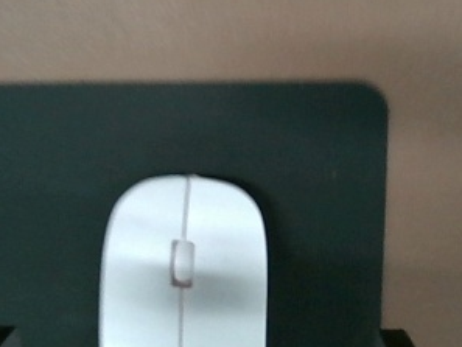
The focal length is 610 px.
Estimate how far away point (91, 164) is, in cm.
22.4
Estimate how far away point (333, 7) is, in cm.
20.7
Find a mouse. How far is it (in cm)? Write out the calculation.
Position in the image: (184, 279)
Edge pixels: (100, 319), (267, 324)
Size in the image = sqrt((267 - 100)^2 + (324 - 319)^2) = 167 px
Actual size ≈ 5.9 cm
Distance = focal length * actual size / size in the image = 610 * 5.9 / 167 = 21.6 cm
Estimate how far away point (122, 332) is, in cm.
21.6
